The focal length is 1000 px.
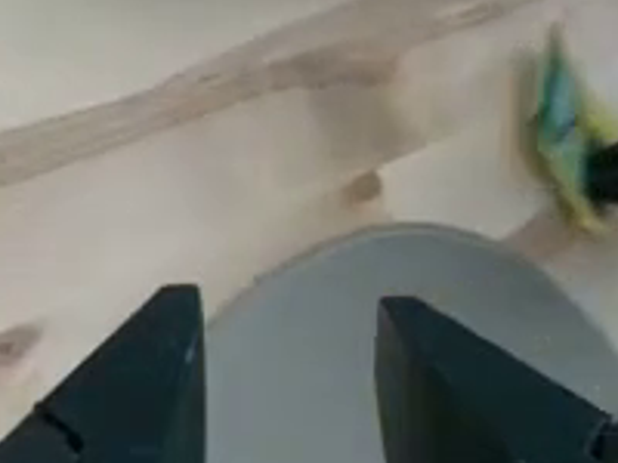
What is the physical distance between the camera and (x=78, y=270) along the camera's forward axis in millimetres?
241

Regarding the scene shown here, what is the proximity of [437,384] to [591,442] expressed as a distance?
0.051 ft

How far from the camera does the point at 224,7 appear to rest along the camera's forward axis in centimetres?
29.8

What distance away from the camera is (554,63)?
452 millimetres

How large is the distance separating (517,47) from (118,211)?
23.7 cm

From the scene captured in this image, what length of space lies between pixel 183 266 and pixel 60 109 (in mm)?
54

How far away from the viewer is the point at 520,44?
43.5 centimetres

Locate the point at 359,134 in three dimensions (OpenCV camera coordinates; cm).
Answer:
(1.6, -3.3, 33.7)

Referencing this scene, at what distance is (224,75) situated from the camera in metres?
0.29

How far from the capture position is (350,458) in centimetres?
30.4

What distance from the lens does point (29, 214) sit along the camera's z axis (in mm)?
234

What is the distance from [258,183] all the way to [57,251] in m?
0.08

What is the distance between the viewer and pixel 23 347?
0.742 feet

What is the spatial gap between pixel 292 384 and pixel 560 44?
24.3cm

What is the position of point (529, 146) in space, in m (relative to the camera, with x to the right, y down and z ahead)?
(0.090, -0.036, 0.425)

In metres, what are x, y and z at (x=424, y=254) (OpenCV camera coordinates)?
(0.039, 0.007, 0.352)

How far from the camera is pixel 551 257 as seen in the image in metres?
0.42
